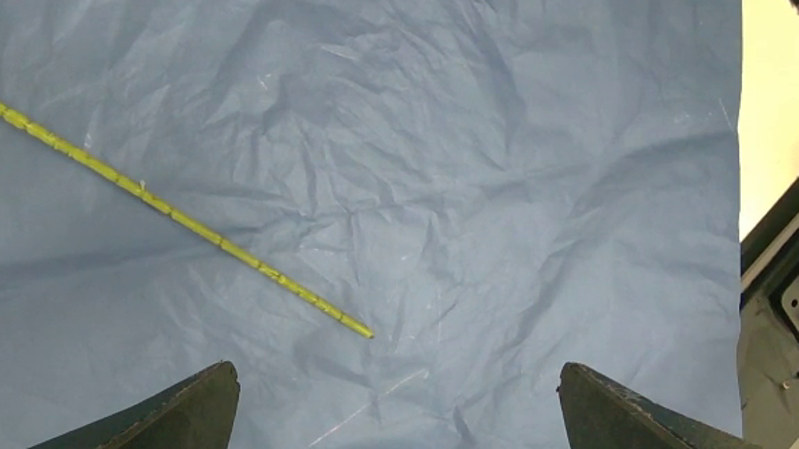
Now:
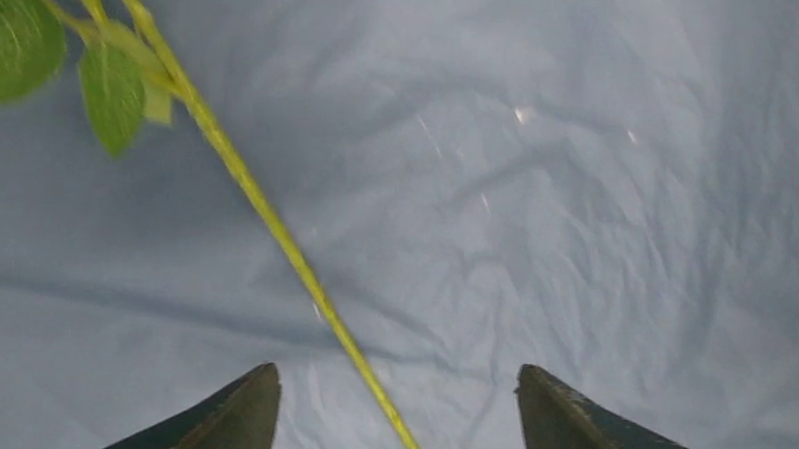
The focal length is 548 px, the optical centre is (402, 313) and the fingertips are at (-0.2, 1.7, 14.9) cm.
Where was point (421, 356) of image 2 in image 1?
[274, 218]
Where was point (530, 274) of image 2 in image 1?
[319, 107]
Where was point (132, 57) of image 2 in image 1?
out of view
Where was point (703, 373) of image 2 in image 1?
[540, 125]
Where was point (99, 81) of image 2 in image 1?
out of view
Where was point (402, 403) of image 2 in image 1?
[285, 267]
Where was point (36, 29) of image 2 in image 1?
out of view
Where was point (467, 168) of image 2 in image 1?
[215, 47]
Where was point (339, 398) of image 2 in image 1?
[230, 285]
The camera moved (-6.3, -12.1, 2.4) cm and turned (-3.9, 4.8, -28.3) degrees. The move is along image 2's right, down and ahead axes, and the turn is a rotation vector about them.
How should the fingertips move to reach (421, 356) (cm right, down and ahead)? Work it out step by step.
Match in image 1: (274, 218)
Lens distortion: small
Without the rotation = (274, 218) rotated by (3.9, -4.8, 28.3) degrees = (296, 115)
Disparity in y = 115 − 356 = -241 px
Pixels from centre = 115 − 313 = -198 px
Depth = (focal length × move down − pixels from centre × move ahead) ÷ disparity = (548 × (-12.1) − (-198) × 2.4) ÷ (-241) = (-6630.8 − (-475.2)) ÷ (-241) = -6155.6 ÷ (-241) = 25.5 cm
Right of the camera = (x − centre x) × depth ÷ focal length = (421 − 402) × 25.5 ÷ 548 = 0.9 cm
Down from the camera = (y − centre y) × depth ÷ focal length = (356 − 313) × 25.5 ÷ 548 = 2.0 cm
From the fingertips = (right, down, depth) − fingertips = (0.9, 2.0, 25.5) − (-0.2, 1.7, 14.9) = (1.1, 0.3, 10.6) cm
Would closing now pinch that exact spot? no
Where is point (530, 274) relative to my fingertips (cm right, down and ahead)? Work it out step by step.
Match in image 1: (319, 107)
Lens distortion: small
Without the rotation = (319, 107) rotated by (3.9, -4.8, 28.3) degrees = (392, 36)
Disparity in y = 36 − 274 = -238 px
Pixels from centre = 36 − 313 = -277 px
Depth = (focal length × move down − pixels from centre × move ahead) ÷ disparity = (548 × (-12.1) − (-277) × 2.4) ÷ (-238) = (-6630.8 − (-664.8)) ÷ (-238) = -5966 ÷ (-238) = 25.1 cm
Right of the camera = (x − centre x) × depth ÷ focal length = (530 − 402) × 25.1 ÷ 548 = 5.9 cm
Down from the camera = (y − centre y) × depth ÷ focal length = (274 − 313) × 25.1 ÷ 548 = -1.8 cm
From the fingertips = (right, down, depth) − fingertips = (5.9, -1.8, 25.1) − (-0.2, 1.7, 14.9) = (6.1, -3.5, 10.2) cm
Would closing now pinch that exact spot? no
